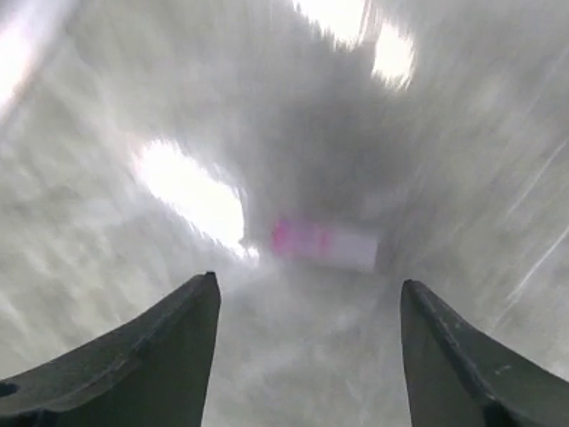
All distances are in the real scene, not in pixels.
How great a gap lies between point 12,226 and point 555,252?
0.687 ft

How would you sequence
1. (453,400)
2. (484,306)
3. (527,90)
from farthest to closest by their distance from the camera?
(484,306)
(527,90)
(453,400)

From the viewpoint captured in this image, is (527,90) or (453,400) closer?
(453,400)

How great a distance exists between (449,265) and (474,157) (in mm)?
43

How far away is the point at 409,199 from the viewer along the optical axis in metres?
0.210

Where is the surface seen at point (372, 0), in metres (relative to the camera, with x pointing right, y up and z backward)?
(0.031, 0.073, -0.195)

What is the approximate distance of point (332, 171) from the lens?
0.690 ft

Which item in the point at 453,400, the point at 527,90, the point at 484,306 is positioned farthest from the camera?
the point at 484,306

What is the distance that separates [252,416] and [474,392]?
175mm

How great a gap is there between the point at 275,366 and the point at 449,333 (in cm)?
13.5

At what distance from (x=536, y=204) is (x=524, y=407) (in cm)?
15.5

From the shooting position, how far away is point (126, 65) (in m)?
0.207

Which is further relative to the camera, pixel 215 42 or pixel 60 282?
pixel 60 282

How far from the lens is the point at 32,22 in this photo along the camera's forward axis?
0.678 ft

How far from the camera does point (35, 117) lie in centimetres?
21.5

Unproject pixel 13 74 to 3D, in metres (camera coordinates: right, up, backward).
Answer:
(-0.097, 0.050, -0.212)

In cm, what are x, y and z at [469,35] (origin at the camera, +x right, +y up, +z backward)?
(6.5, 6.2, -19.5)

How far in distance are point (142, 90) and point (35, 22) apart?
43 mm

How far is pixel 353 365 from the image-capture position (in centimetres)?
22.9

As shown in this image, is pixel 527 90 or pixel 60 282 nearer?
pixel 527 90

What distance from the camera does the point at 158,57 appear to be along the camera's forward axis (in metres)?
0.205

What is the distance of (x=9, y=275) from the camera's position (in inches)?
9.08

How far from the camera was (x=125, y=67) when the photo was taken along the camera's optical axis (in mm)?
207
